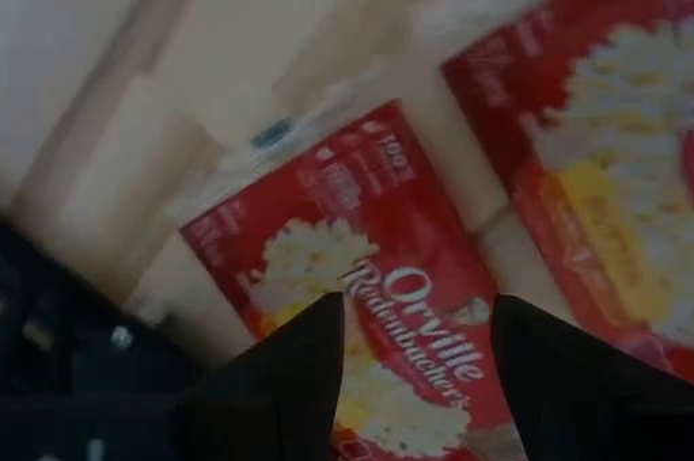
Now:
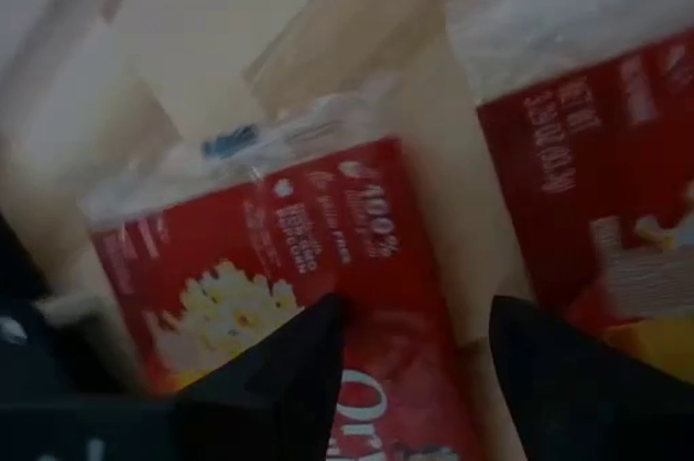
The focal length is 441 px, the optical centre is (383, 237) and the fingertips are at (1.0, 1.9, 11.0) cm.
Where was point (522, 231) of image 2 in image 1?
[485, 136]
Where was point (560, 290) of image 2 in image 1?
[510, 164]
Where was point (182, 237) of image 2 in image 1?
[256, 209]
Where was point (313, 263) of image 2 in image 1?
[356, 200]
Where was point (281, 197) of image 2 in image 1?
[325, 159]
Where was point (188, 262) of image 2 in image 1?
[263, 227]
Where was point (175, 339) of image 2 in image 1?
[263, 289]
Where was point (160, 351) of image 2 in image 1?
[255, 302]
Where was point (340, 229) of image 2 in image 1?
[370, 171]
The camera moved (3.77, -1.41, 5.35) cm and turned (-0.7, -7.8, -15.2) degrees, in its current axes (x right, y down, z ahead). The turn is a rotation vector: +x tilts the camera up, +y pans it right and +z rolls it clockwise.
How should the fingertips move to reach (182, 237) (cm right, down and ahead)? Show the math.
Match in image 1: (256, 209)
Lens distortion: small
Corrected for the turn = (256, 209) rotated by (0.7, 7.8, 15.2) degrees = (330, 181)
Disparity in x = 330 - 182 = 148 px
Pixels from centre = 330 - 383 = -53 px
Depth = (focal length * move right - pixels from centre * move ahead) / disparity = (441 * 3.77 - (-53) * 5.35) / 148 = (1662.57 - (-283.55)) / 148 = 1946.12 / 148 = 13.1 cm
Right of the camera = (x - centre x) * depth / focal length = (182 - 383) * 13.1 / 441 = -6.0 cm
Down from the camera = (y - centre y) * depth / focal length = (237 - 237) * 13.1 / 441 = 0.0 cm
From the fingertips = (right, down, depth) - fingertips = (-6.0, 0.0, 13.1) - (1.0, 1.9, 11.0) = (-7.0, -1.9, 2.1) cm
Would closing now pinch that exact spot? no
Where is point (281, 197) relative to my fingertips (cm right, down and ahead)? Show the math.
Match in image 1: (325, 159)
Lens distortion: small
Corrected for the turn = (325, 159) rotated by (0.7, 7.8, 15.2) degrees = (408, 149)
Disparity in x = 408 - 281 = 127 px
Pixels from centre = 408 - 383 = 25 px
Depth = (focal length * move right - pixels from centre * move ahead) / disparity = (441 * 3.77 - 25 * 5.35) / 127 = (1662.57 - 133.75) / 127 = 1528.82 / 127 = 12.0 cm
Right of the camera = (x - centre x) * depth / focal length = (281 - 383) * 12.0 / 441 = -2.8 cm
Down from the camera = (y - centre y) * depth / focal length = (197 - 237) * 12.0 / 441 = -1.1 cm
From the fingertips = (right, down, depth) - fingertips = (-2.8, -1.1, 12.0) - (1.0, 1.9, 11.0) = (-3.8, -3.0, 1.0) cm
Would closing now pinch that exact spot? no
